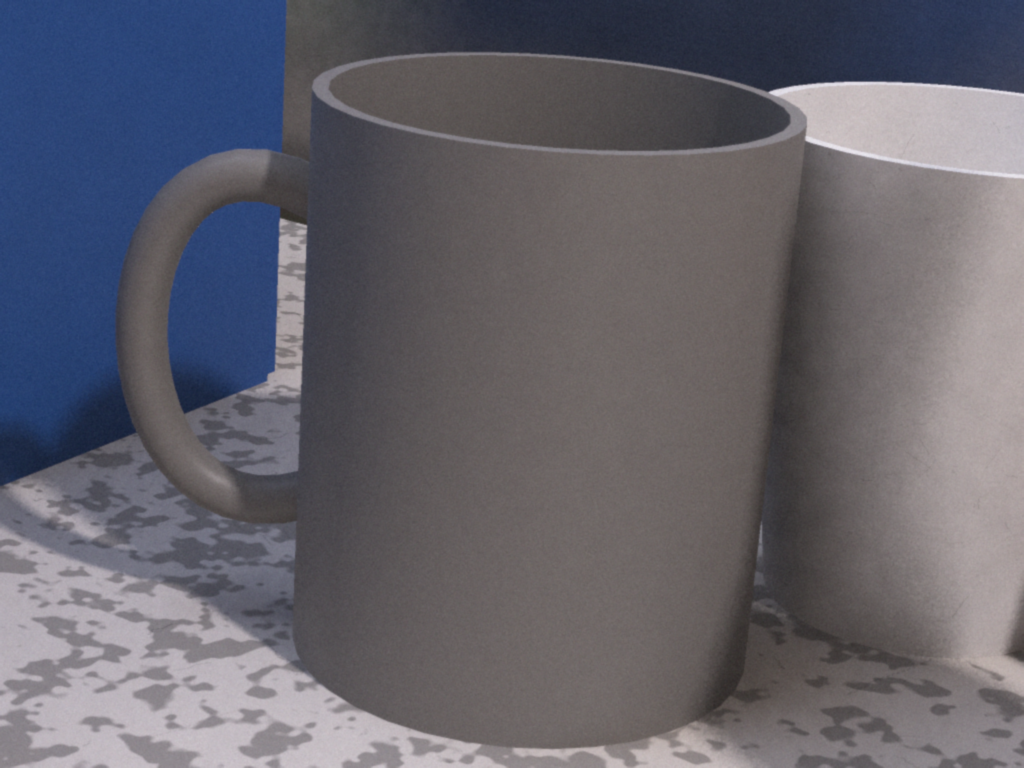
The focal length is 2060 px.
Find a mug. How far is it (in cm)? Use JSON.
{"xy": [510, 385], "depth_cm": 35.1}
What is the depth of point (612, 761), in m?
0.37
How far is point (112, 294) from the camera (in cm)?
49.0
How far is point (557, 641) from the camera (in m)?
0.37
